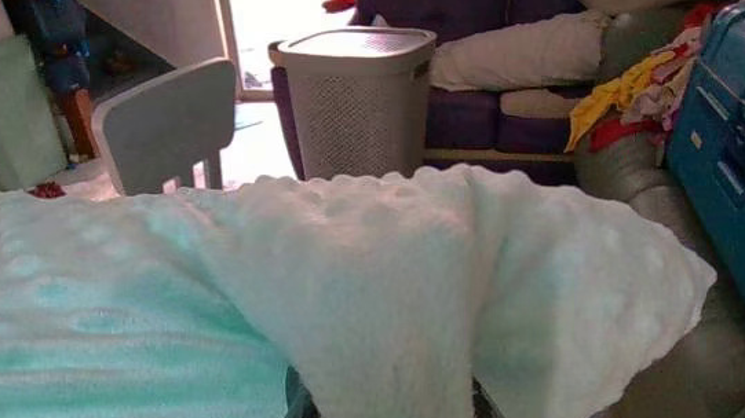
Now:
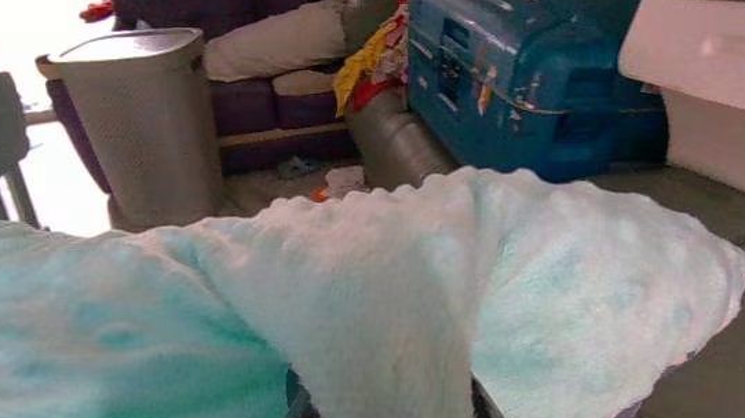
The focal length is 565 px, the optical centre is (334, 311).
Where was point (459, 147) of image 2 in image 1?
[729, 241]
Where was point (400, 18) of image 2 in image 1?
[682, 48]
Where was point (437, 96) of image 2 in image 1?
[716, 166]
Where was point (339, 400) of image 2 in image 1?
moved
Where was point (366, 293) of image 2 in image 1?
moved
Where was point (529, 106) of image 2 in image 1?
out of view
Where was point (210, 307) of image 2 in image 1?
moved
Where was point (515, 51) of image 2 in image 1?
out of view
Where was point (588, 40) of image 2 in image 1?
out of view
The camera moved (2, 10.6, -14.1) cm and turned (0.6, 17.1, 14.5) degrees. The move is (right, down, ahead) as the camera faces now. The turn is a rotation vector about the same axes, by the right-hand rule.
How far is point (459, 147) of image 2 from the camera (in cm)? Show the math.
Match in image 1: (729, 241)
Lens distortion: small
Corrected for the turn = (729, 241) rotated by (-0.6, -17.1, -14.5) degrees = (493, 192)
Parallax in y = 192 − 147 = 45 px
Pixels from centre = 192 − 311 = -119 px
Depth = (focal length × move down − pixels from centre × move ahead) ÷ parallax = (565 × 10.6 − (-119) × (-14.1)) ÷ 45 = (5989 − 1677.9) ÷ 45 = 4311.1 ÷ 45 = 95.8 cm
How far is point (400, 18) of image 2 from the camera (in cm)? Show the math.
Match in image 1: (682, 48)
Lens distortion: small
Corrected for the turn = (682, 48) rotated by (-0.6, -17.1, -14.5) degrees = (417, 32)
Parallax in x = 417 − 400 = 17 px
Pixels from centre = 417 − 334 = 83 px
Depth = (focal length × move right − pixels from centre × move ahead) ÷ parallax = (565 × 2 − 83 × (-14.1)) ÷ 17 = (1130 − (-1170.3)) ÷ 17 = 2300.3 ÷ 17 = 135.3 cm
